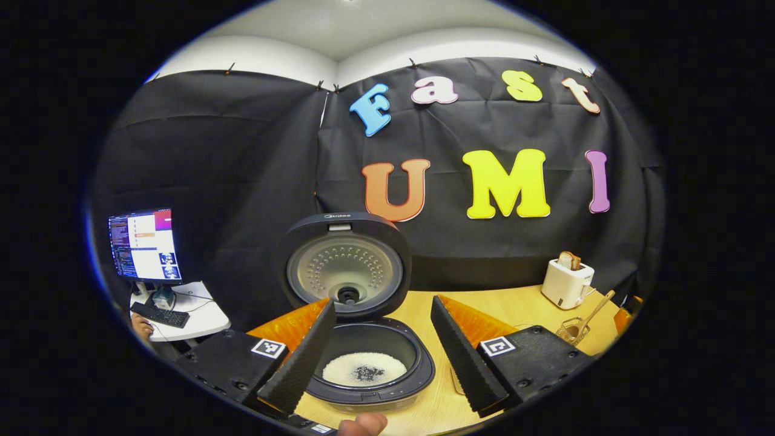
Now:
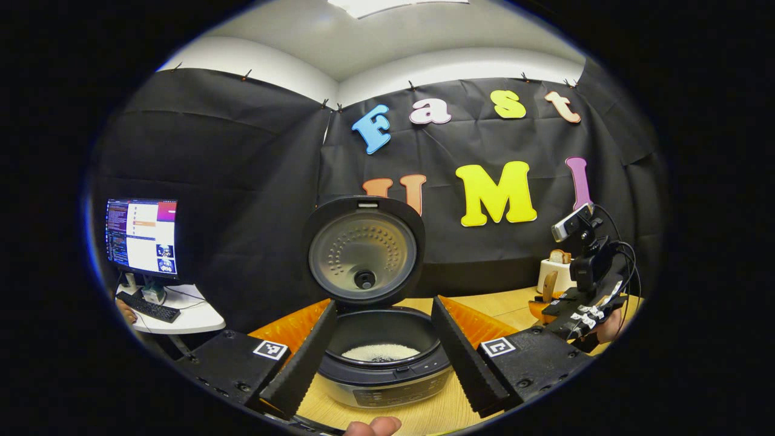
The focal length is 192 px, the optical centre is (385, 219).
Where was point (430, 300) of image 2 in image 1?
[430, 298]
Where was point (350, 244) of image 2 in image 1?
[329, 262]
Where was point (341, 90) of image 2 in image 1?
[340, 70]
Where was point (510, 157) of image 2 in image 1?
[524, 144]
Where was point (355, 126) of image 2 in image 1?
[352, 107]
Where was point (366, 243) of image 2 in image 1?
[346, 262]
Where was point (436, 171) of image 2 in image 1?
[442, 156]
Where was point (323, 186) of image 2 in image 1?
[321, 172]
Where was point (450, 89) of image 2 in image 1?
[456, 67]
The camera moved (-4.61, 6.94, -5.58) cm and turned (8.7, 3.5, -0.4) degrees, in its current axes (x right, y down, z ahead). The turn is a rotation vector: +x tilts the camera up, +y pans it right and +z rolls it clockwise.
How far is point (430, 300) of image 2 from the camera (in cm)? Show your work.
In image 1: (430, 298)
Lens distortion: too large to triangulate
Depth ~ 71.5 cm
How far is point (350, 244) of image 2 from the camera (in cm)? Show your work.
In image 1: (329, 262)
Lens distortion: too large to triangulate
Depth ~ 31.8 cm
